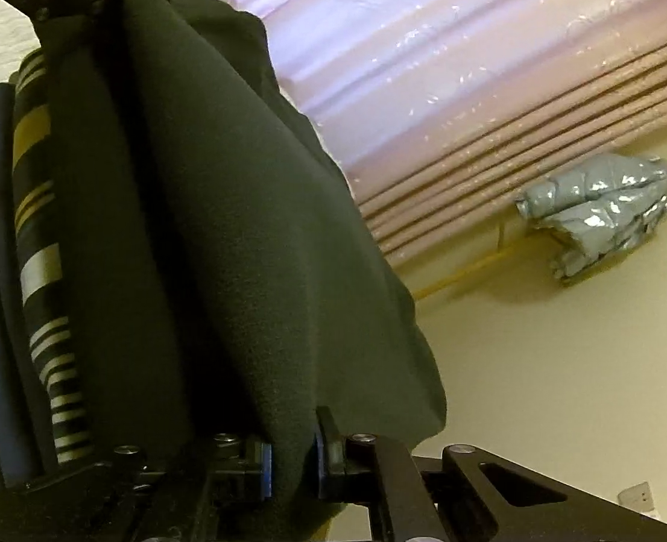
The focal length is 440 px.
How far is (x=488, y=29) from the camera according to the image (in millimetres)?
1492

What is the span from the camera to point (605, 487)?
94.7cm

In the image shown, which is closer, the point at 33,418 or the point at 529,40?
the point at 33,418

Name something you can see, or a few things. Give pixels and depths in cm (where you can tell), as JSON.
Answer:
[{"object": "cream wall", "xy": [594, 375], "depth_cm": 127.6}, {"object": "pink curtain", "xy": [503, 44], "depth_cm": 150.6}, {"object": "striped garment", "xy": [43, 267], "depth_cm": 16.9}, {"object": "puffy jacket", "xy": [601, 207], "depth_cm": 143.3}, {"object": "fleece", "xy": [245, 230]}]

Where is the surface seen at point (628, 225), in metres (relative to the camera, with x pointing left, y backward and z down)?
(-1.109, -1.438, -0.194)

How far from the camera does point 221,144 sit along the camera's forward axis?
0.136 meters

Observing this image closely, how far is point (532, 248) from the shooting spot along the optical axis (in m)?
1.825

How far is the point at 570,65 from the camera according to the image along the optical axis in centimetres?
147.3

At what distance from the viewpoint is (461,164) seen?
68.37 inches

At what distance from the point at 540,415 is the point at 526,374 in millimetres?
203

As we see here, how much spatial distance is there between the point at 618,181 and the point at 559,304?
0.544 m

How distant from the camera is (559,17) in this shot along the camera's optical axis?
4.597 feet

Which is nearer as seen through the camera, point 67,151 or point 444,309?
point 67,151

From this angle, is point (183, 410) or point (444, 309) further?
point (444, 309)

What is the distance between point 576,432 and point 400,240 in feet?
3.544

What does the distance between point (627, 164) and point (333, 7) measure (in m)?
1.267

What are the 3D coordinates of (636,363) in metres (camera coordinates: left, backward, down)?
(-0.986, -1.201, 0.267)

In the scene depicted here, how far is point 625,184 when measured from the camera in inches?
56.16
